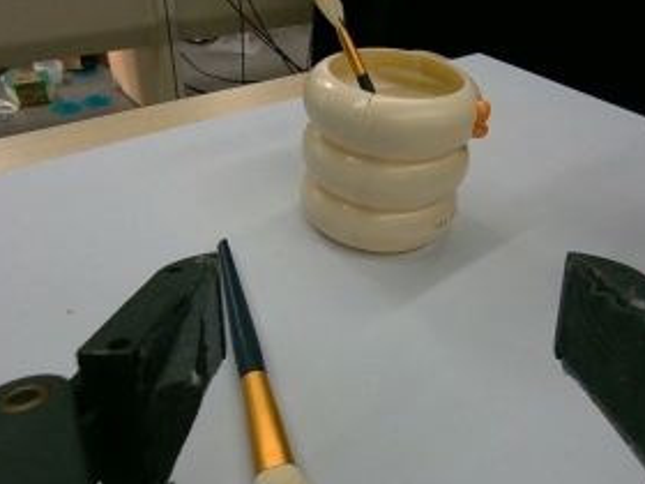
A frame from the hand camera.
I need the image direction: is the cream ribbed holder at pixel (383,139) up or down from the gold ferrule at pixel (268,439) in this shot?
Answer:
Up
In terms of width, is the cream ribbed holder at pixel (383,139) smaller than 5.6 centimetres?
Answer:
No
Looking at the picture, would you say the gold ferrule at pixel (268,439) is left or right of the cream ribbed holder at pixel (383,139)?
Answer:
Left
